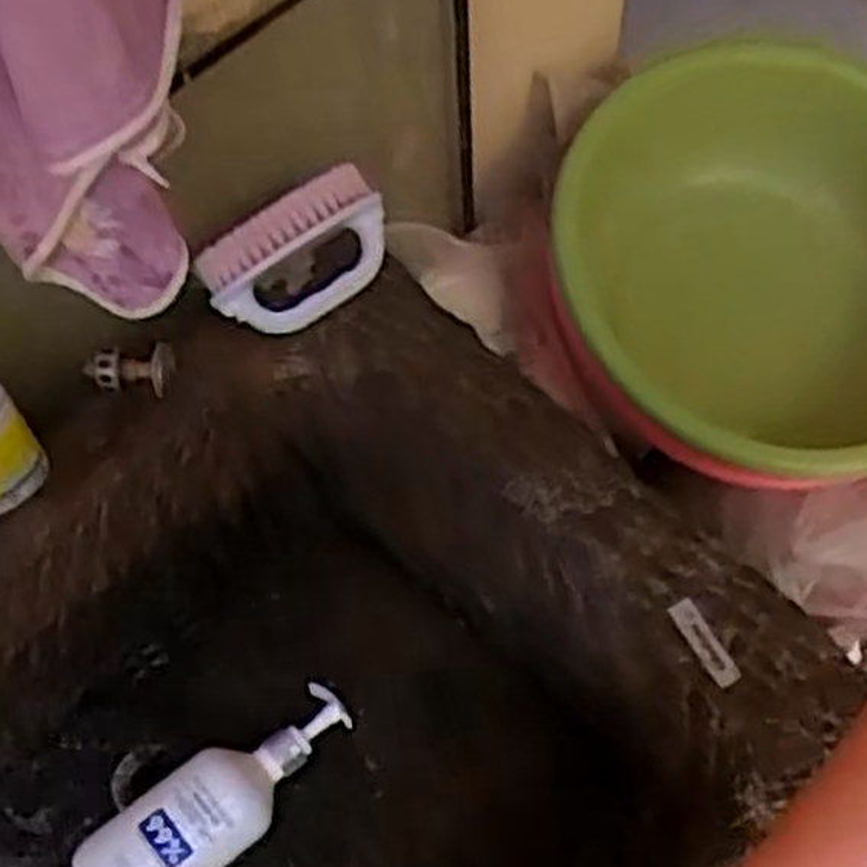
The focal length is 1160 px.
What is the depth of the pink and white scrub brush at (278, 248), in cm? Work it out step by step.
Edges: (212, 307), (382, 197)
True span across the line of sight ≈ 13.6 cm
Span in pixels = sqrt((382 - 212)^2 + (307 - 197)^2) = 202 px
Depth = focal length * true span / span in pixels = 1160 * 13.6 / 202 = 78.1 cm
